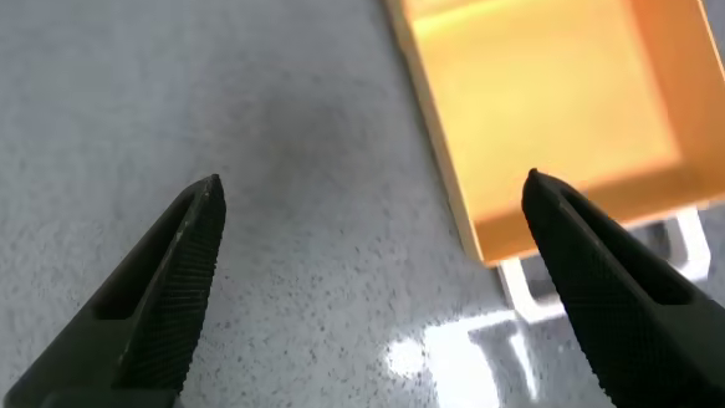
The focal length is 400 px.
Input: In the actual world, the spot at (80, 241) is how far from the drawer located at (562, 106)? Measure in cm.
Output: The distance is about 44.8 cm.
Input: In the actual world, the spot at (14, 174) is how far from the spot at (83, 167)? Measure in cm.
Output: The distance is about 7.1 cm.
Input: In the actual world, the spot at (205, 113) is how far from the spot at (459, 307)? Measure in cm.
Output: The distance is about 28.3 cm.
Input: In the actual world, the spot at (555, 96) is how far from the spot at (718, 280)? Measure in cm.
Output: The distance is about 19.7 cm.
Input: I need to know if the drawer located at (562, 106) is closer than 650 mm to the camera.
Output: yes
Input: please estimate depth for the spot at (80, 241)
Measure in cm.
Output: 35.7 cm.
